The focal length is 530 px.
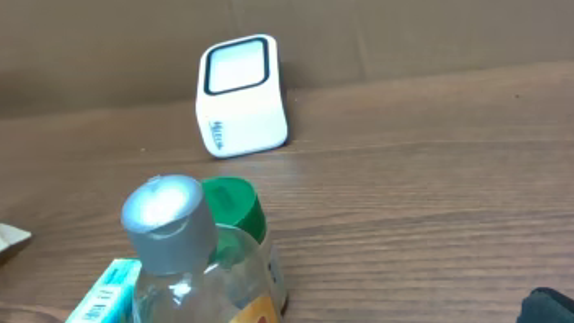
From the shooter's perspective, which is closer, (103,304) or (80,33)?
(103,304)

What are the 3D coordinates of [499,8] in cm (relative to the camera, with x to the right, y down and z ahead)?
(22.0, -15.8, 54.3)

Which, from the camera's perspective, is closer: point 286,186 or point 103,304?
point 103,304

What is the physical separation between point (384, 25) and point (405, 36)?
2.7 centimetres

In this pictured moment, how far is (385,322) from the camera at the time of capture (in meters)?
0.326

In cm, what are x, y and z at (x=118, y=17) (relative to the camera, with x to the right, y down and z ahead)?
(-23.2, -19.9, 70.5)

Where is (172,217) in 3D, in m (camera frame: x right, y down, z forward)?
(-0.039, 0.019, 0.182)

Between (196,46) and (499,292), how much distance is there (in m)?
0.496

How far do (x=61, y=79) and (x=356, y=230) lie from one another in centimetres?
59.8

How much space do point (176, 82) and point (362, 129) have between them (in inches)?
12.38

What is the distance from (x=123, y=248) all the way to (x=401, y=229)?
0.771 ft

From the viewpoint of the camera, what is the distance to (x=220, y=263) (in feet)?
0.653

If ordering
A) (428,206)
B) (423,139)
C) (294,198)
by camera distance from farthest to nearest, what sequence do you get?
(423,139), (294,198), (428,206)

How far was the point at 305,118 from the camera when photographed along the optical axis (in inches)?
23.20

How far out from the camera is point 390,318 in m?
0.328

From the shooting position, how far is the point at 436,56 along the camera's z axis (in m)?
0.592

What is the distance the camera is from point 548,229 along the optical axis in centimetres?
35.8

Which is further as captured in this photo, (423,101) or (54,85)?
(54,85)

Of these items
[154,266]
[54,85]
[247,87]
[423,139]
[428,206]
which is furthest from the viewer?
[54,85]

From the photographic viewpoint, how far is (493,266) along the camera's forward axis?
344 mm

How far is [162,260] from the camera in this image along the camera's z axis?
0.610 feet

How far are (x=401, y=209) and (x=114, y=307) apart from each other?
218 mm

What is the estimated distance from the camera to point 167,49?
27.83 inches
